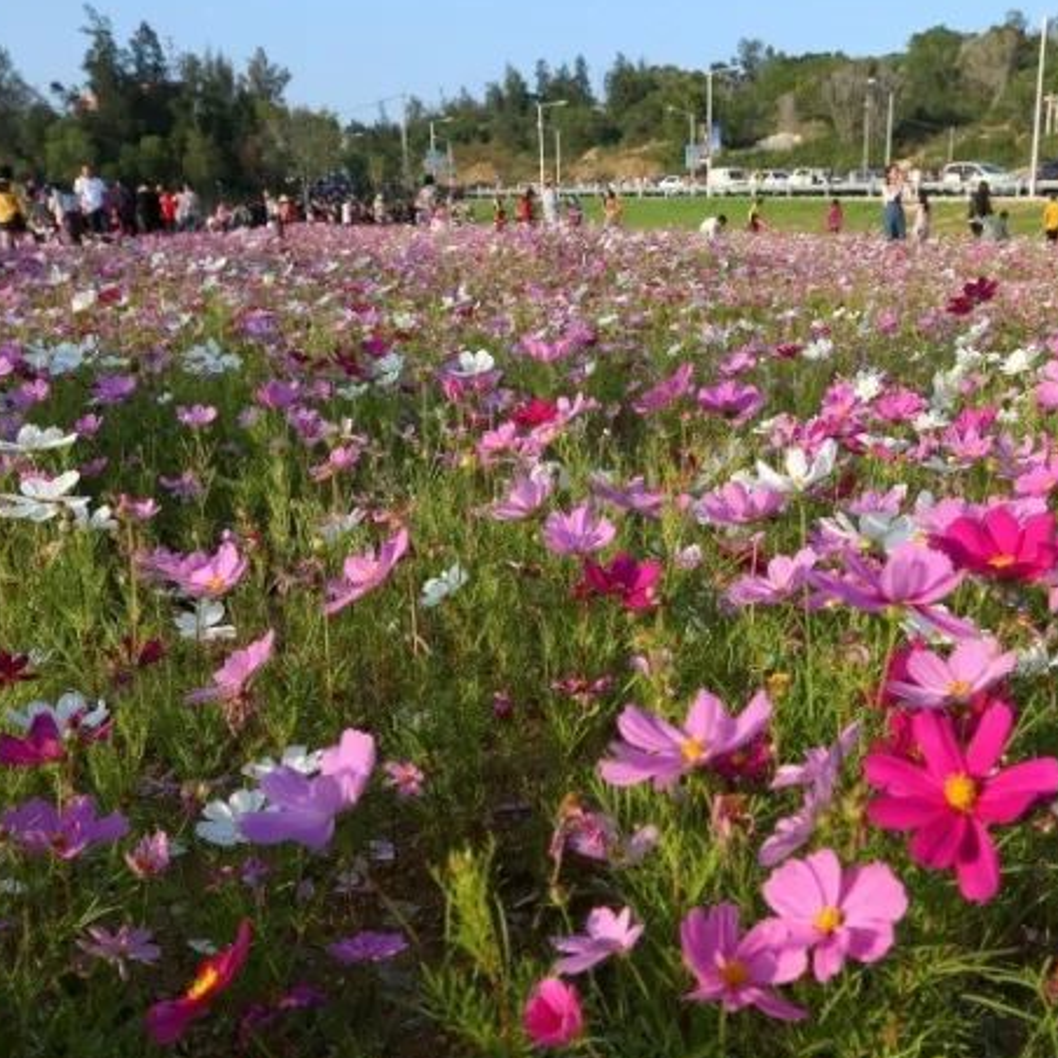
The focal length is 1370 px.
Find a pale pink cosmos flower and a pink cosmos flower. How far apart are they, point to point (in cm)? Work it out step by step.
Pale pink cosmos flower: pixel (834, 914), depth ≈ 59.2 cm
Pink cosmos flower: pixel (958, 794), depth ≈ 58.0 cm
Offset across the image ≈ 7.4 cm
Depth offset = 59.2 − 58.0 = 1.2 cm
Distance = √(offset across the image² + depth offset²) = √(7.4² + 1.2²) = 7.5 cm
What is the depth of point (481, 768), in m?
0.711
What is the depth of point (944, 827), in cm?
57.8
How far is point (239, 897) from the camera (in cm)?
64.1
